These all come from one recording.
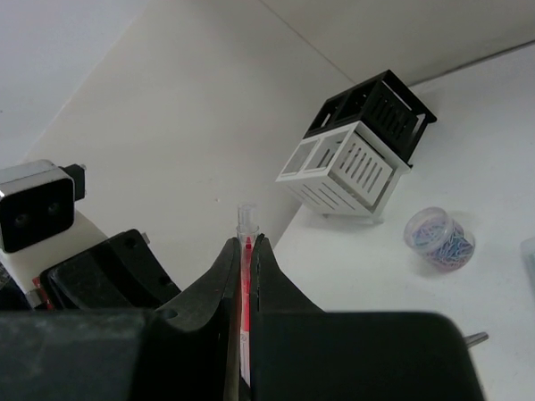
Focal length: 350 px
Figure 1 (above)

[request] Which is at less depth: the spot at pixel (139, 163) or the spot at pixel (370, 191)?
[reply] The spot at pixel (370, 191)
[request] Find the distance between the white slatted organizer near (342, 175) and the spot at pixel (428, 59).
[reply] 37.4 cm
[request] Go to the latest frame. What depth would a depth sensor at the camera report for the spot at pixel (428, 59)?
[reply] 72.0 cm
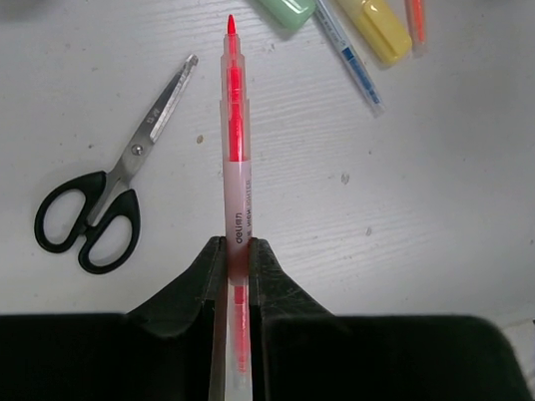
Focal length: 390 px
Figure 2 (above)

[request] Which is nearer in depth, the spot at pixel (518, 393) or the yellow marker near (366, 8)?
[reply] The spot at pixel (518, 393)
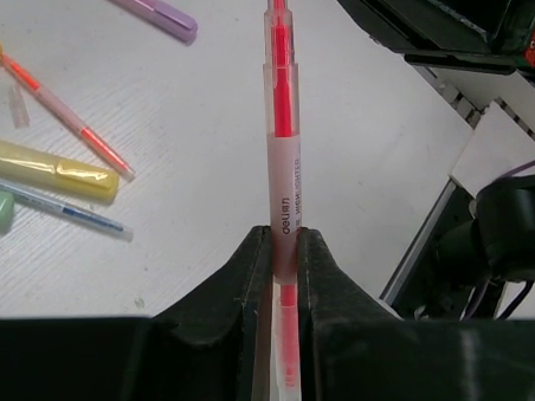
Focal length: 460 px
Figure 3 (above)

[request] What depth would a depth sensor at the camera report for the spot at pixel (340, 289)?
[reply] 9.2 cm
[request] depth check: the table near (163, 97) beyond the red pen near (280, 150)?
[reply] Yes
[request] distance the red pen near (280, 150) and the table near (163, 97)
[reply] 33.2 cm
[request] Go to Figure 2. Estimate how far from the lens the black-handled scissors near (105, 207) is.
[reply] 25.3 cm
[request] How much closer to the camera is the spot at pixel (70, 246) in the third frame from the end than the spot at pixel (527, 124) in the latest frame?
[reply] 44.7 cm
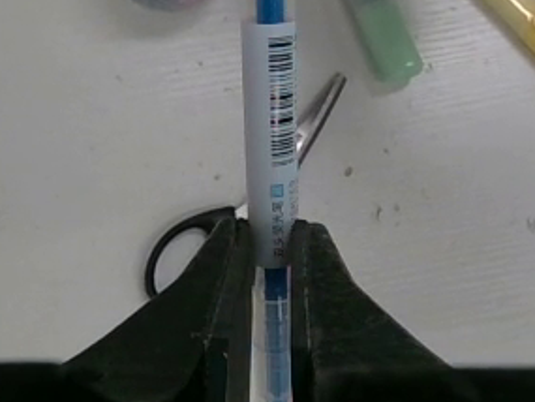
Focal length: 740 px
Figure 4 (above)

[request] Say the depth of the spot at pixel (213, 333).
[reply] 9.0 cm
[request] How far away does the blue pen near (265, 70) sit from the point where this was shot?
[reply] 12.6 cm
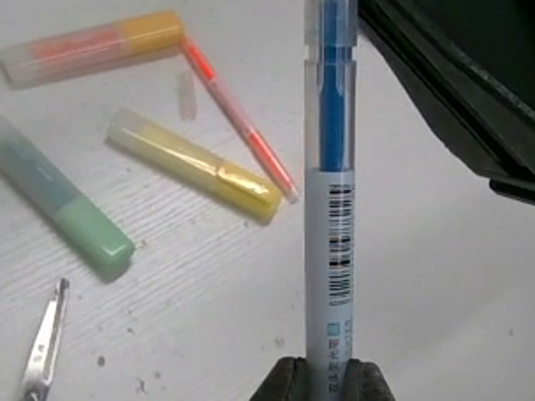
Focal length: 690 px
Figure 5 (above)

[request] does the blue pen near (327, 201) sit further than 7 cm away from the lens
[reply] Yes
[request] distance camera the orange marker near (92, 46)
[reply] 48.0 cm
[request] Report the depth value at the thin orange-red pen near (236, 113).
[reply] 50.1 cm
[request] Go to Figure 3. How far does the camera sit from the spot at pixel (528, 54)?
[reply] 13.1 cm
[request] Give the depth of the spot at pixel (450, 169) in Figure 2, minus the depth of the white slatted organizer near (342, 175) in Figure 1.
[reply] -24.0 cm
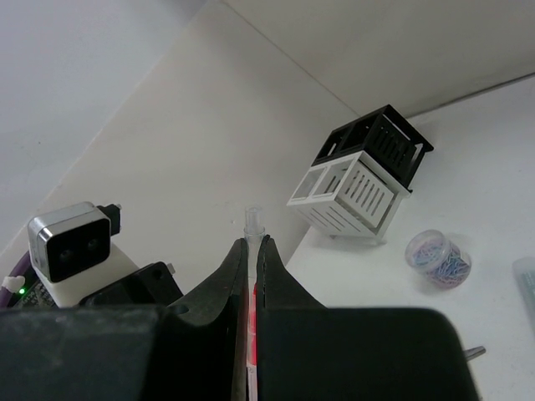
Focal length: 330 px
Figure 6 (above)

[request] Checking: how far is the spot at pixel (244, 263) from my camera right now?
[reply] 10.9 cm
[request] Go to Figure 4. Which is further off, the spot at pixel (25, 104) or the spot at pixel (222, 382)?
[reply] The spot at pixel (25, 104)
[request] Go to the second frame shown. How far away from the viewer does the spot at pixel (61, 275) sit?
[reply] 25.9 cm
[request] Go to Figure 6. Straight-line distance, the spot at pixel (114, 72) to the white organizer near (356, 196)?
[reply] 62.9 cm
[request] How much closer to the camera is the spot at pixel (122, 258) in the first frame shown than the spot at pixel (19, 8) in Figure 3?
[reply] 20.3 cm
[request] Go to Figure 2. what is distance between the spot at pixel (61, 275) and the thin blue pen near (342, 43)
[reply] 24.6 cm
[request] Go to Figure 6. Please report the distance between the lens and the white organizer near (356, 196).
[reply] 56.3 cm
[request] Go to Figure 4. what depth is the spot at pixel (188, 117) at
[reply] 39.1 cm
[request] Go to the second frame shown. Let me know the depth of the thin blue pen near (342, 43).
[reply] 26.4 cm
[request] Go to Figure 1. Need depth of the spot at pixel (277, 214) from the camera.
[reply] 87.6 cm
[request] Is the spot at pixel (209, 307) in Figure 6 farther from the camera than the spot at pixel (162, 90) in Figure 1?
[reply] No
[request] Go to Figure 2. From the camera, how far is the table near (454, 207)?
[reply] 31.0 cm
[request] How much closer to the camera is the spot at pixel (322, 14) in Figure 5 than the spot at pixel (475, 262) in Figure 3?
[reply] 31.0 cm
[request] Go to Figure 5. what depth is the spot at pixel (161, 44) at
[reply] 50.2 cm
